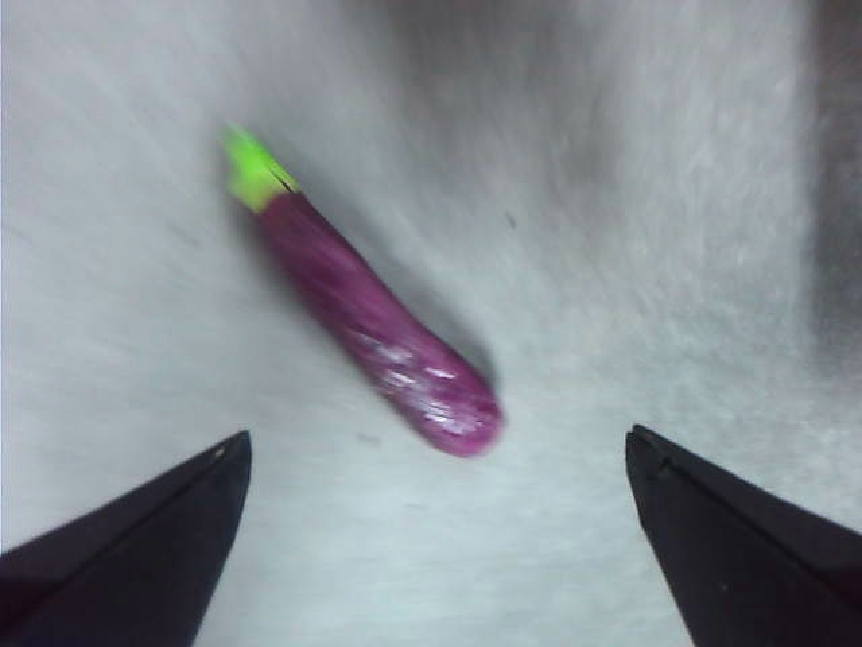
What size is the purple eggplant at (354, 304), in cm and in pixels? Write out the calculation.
True size ≈ 15.5 cm
Endpoints: (233, 177), (488, 444)
Apparent size = √((488 − 233)² + (444 − 177)²) = 369 px
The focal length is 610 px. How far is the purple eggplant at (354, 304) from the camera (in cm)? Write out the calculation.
Distance = focal length × true size / apparent size = 610 × 15.5 / 369 = 25.6 cm
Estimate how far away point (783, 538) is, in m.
0.085
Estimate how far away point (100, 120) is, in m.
0.265
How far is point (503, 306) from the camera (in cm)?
29.0
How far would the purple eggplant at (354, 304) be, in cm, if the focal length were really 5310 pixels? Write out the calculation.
Distance = focal length × true size / apparent size = 5310 × 15.5 / 369 = 223.0 cm
